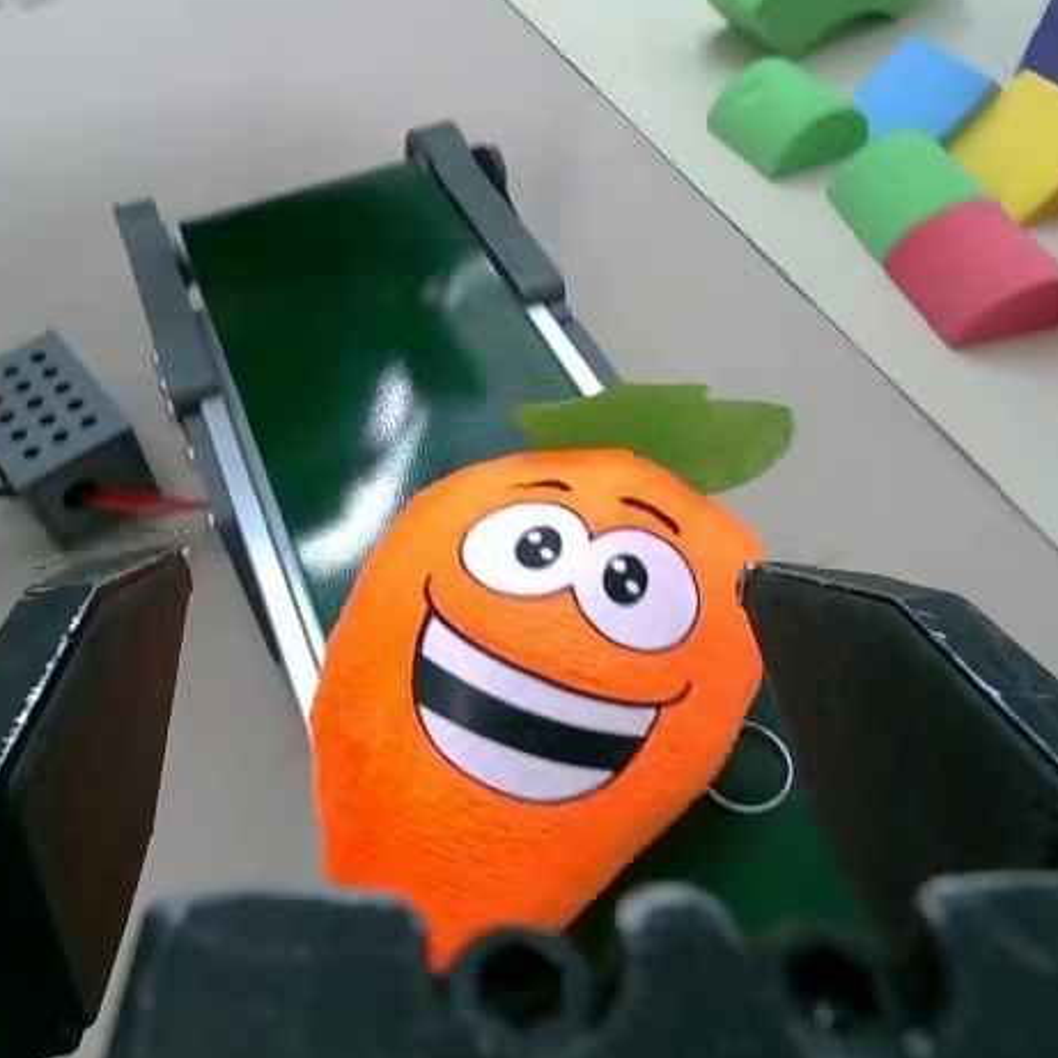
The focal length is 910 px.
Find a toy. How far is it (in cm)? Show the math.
Pixel: (776, 113)
Endpoints: (735, 80), (833, 159)
Apparent size = √((833 - 735)² + (159 - 80)²) = 126 px
Real size ≈ 5.4 cm
Distance from the camera = focal length · real size / apparent size = 910 · 5.4 / 126 = 39.0 cm
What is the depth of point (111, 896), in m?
0.072
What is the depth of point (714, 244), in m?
0.361
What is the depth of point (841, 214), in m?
0.361
